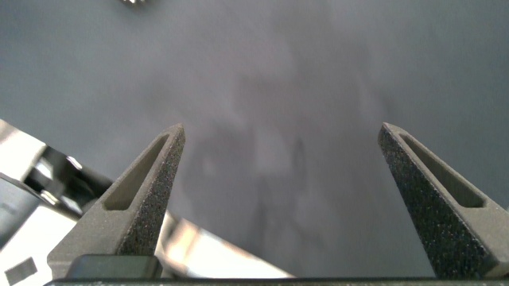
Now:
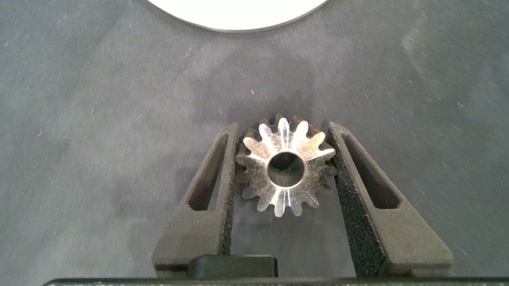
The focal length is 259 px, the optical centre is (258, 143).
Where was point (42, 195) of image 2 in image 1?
out of view
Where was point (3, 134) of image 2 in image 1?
out of view
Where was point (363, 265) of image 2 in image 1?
on the gripper
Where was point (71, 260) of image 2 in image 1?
[14, 60]
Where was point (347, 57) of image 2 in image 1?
out of view
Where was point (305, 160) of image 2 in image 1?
out of view
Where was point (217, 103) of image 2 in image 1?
out of view
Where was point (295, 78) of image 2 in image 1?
out of view
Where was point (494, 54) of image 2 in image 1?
out of view
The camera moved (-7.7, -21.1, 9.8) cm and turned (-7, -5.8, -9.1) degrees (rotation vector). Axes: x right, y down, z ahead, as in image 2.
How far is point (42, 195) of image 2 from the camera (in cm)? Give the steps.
In image 1: out of view, so can't triangulate
Estimated depth ≈ 14.3 cm
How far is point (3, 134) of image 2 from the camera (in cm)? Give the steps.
In image 1: out of view, so can't triangulate
Estimated depth ≈ 13.6 cm
